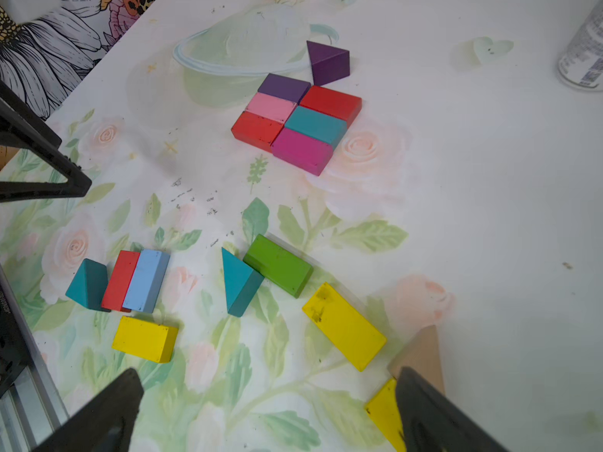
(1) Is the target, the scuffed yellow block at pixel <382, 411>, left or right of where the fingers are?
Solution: My answer: right.
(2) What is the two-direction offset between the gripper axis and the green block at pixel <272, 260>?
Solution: To center the green block at pixel <272, 260> on the tool axis, the gripper moves 0.1 inches to the right and 1.5 inches down.
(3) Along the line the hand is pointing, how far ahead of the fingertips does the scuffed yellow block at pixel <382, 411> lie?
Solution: That'd be 1.7 inches.
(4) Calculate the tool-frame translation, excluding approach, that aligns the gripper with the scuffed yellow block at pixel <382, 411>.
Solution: Go 3.0 inches to the right and 3.5 inches down.
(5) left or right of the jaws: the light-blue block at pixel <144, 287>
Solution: Left!
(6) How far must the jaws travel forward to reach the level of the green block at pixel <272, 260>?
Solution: It's 5.3 inches.
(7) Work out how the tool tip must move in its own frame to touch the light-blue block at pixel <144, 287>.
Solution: The hand-frame displacement from the fingertips to the light-blue block at pixel <144, 287> is 5.0 inches to the left, 3.1 inches down and 5.9 inches forward.
